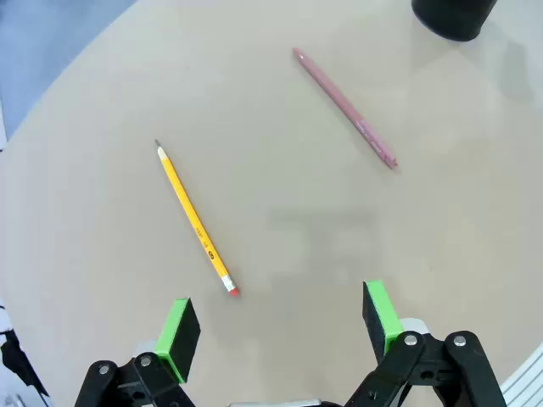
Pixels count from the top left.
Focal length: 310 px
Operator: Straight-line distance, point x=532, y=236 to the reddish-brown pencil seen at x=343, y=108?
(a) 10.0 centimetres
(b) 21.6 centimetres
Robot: b
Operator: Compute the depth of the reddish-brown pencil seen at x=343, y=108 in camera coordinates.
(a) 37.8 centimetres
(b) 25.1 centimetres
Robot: b
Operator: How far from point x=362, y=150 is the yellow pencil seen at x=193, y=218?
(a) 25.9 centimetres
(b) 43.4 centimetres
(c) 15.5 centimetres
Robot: c
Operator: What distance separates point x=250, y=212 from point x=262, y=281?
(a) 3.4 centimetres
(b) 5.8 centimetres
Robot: b
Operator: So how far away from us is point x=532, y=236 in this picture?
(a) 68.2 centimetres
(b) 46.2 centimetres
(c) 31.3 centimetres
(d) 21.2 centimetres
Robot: d
